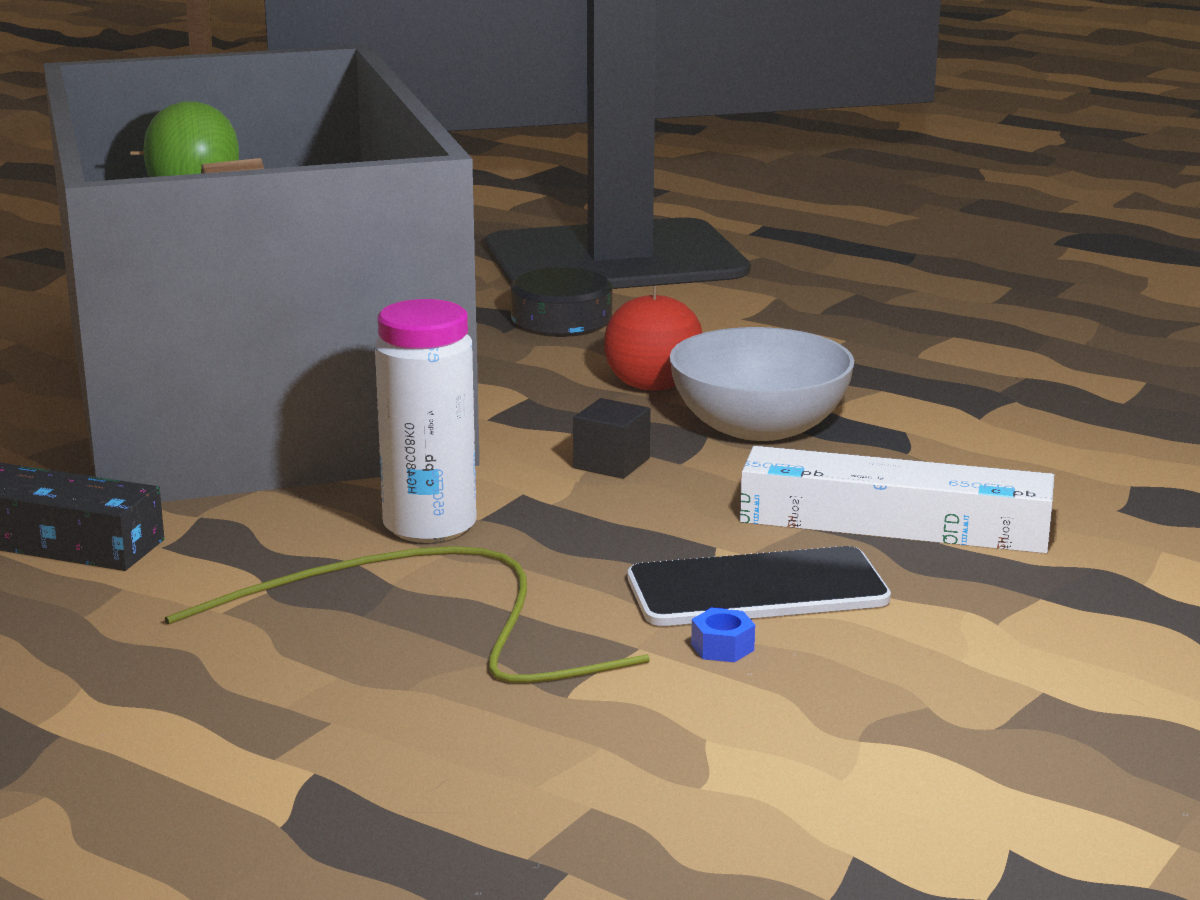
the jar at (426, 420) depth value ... 1.24 metres.
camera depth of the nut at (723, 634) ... 1.14 metres.
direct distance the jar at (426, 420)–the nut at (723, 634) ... 0.24 metres.
